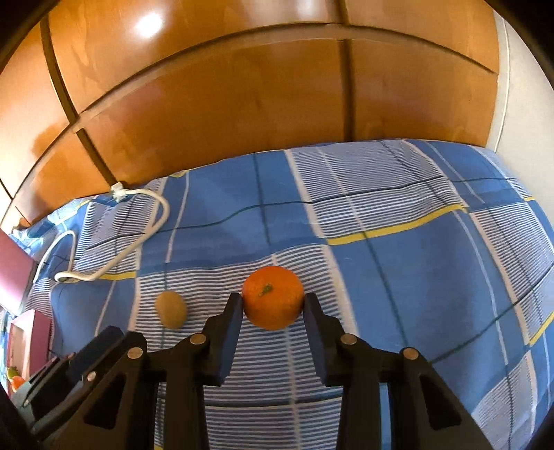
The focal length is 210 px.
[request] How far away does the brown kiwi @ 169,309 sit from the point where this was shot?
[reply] approx. 5 in
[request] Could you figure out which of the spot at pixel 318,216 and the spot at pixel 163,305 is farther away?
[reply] the spot at pixel 318,216
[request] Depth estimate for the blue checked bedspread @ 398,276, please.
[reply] approx. 5 in
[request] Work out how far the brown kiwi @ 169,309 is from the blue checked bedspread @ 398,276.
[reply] approx. 6 in
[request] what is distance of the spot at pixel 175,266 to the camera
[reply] approx. 7 in
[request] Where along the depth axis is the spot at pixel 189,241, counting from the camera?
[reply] approx. 7 in
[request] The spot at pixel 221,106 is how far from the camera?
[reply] approx. 9 in
